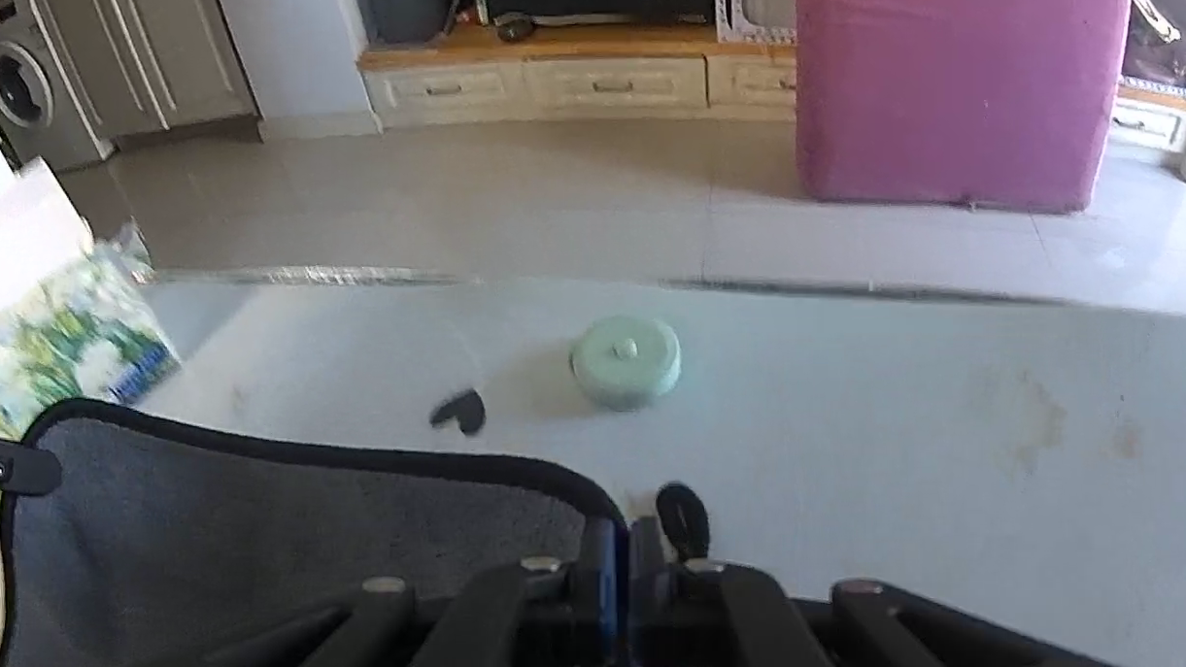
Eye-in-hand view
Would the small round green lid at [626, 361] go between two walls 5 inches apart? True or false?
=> true
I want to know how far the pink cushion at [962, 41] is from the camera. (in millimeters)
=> 1301
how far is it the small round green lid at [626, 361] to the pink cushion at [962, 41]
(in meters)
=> 1.368
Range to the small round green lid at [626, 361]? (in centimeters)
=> 33.5
